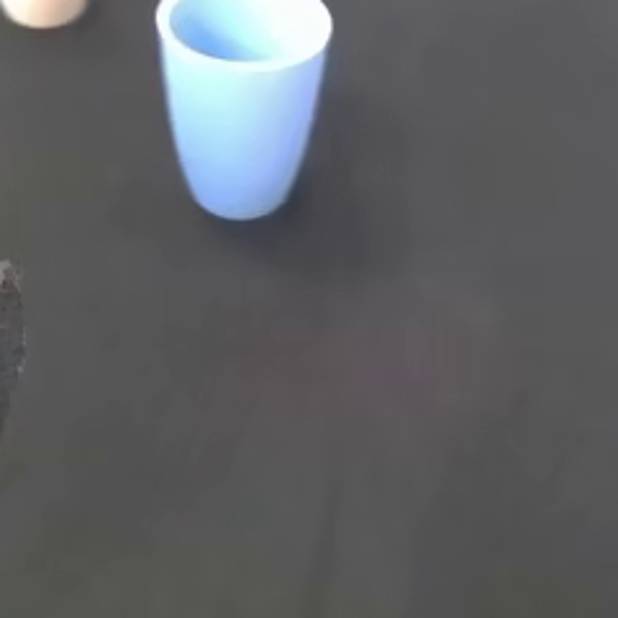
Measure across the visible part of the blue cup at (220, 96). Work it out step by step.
Real size ≈ 7.2 cm
Opposite edges: (165, 96), (319, 96)
Size in pixels = 319 - 165 = 154 px
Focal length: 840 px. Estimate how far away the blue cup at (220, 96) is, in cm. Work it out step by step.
Distance = focal length · real size / size in pixels = 840 · 7.2 / 154 = 39.3 cm
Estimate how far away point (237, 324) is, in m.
0.402
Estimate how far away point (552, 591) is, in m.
0.326
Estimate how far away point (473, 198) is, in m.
0.465
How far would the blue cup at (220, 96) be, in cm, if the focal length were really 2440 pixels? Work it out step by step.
Distance = focal length · real size / size in pixels = 2440 · 7.2 / 154 = 114.1 cm
